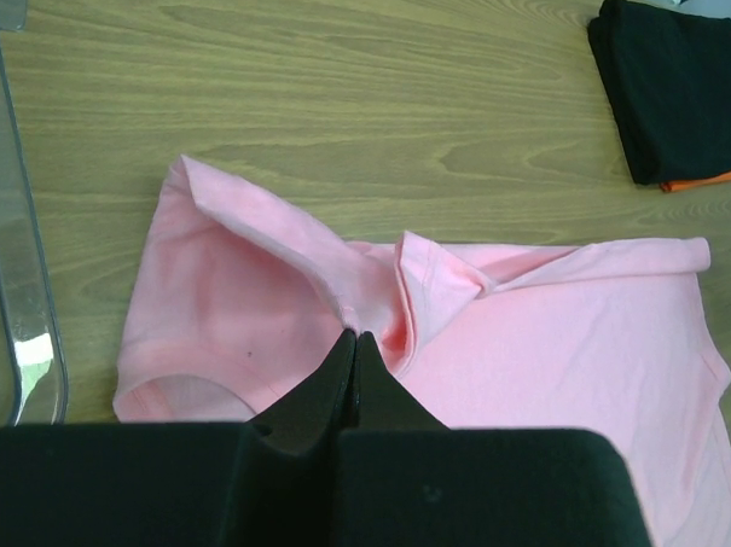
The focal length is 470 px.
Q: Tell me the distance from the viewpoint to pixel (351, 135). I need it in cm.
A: 34.9 cm
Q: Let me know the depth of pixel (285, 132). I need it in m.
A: 0.323 m
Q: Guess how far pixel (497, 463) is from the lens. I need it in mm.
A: 31 mm
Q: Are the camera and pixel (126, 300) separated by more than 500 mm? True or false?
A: False
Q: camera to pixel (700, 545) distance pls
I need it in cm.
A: 46.2 cm
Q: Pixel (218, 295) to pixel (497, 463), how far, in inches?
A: 10.3 in
